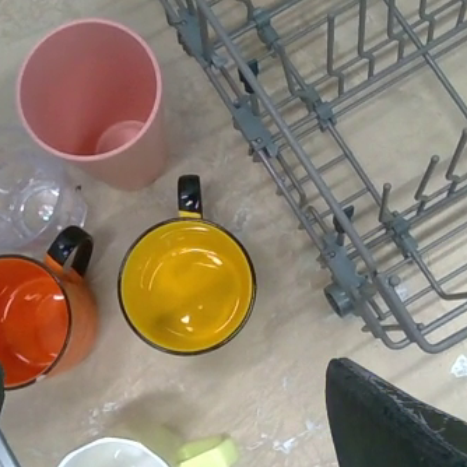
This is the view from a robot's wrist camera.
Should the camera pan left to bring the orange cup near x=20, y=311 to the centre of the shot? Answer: Yes
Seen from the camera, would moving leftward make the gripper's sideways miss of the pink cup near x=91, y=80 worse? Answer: No
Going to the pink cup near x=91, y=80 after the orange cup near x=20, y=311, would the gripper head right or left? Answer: Right
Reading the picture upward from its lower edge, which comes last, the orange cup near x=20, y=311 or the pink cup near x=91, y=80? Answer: The pink cup
